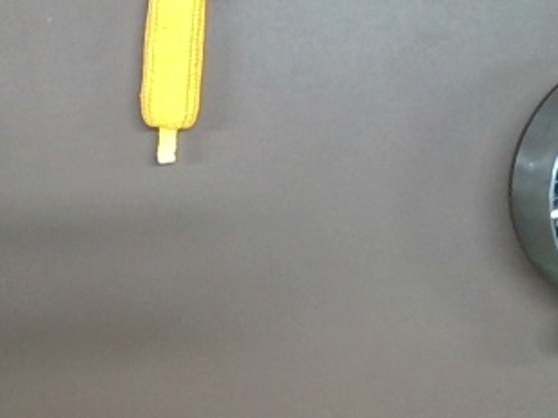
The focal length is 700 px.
Need depth of the corn at pixel (176, 4) from the camera. Report lengths in meters. No need to be exact.
The corn at pixel (176, 4) sits about 0.57 m away.
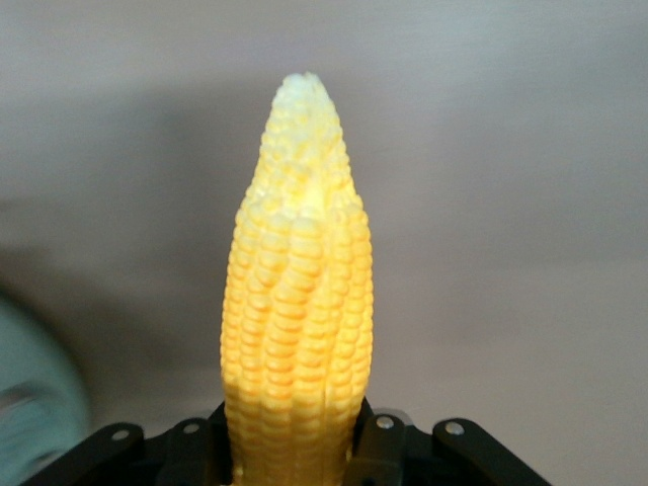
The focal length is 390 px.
Need depth of the point at (16, 343) from the camera. Report lengths in meters. No need to be exact.
The point at (16, 343) sits about 0.26 m away.
